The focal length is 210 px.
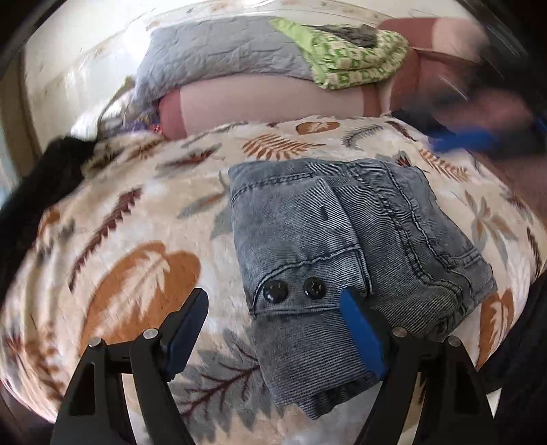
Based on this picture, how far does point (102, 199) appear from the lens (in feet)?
0.920

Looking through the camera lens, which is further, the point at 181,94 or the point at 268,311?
the point at 181,94

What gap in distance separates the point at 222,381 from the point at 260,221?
11.3 cm

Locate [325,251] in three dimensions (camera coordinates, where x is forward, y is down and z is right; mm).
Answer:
(126, 10, 32)

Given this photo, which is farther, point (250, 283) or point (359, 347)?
point (250, 283)

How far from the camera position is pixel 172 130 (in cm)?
54.8

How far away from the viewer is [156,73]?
0.423 m

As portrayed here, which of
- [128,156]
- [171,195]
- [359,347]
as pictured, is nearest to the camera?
[359,347]

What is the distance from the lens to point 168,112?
0.521 metres

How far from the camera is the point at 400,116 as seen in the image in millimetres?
547

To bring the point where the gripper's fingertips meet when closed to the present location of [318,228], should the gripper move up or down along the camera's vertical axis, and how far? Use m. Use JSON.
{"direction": "up", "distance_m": 0.039}

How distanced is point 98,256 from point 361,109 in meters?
0.806

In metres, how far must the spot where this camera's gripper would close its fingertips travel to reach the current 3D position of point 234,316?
0.036

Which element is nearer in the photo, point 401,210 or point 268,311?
point 268,311

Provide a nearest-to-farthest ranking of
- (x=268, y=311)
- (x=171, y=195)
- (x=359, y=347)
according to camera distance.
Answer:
(x=359, y=347), (x=268, y=311), (x=171, y=195)

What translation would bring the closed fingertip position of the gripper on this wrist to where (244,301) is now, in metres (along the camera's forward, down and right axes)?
(0.018, 0.014, -0.020)

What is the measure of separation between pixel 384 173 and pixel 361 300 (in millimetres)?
135

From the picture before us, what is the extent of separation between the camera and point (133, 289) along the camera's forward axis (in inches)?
6.13

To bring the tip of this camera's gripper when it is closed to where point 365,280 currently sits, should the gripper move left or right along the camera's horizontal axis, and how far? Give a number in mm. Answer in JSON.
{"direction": "right", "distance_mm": 55}

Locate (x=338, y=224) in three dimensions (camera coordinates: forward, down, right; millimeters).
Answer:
(134, -7, 44)

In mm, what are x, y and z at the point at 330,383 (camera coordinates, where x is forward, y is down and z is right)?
(80, 72, 28)

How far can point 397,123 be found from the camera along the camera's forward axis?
0.524 metres

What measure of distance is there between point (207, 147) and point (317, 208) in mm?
356

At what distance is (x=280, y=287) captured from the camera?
4.57 inches

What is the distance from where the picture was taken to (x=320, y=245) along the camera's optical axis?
0.129m

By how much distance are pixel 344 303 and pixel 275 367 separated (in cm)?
5.0

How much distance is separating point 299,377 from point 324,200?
0.116 m
